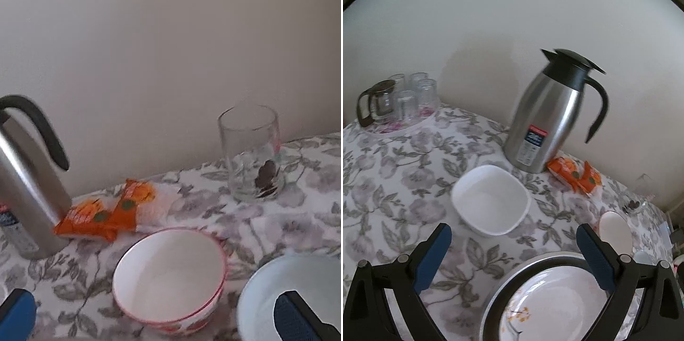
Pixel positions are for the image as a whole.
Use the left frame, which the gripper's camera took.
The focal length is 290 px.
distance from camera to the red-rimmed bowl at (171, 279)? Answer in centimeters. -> about 31.8 centimeters
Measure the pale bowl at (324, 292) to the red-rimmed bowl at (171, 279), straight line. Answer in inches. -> about 6.8 inches
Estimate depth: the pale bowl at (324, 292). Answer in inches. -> about 8.9 inches
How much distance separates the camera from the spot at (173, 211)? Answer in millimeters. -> about 424 millimeters
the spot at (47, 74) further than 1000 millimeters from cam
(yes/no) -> no
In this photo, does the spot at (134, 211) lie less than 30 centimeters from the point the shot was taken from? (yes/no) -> no
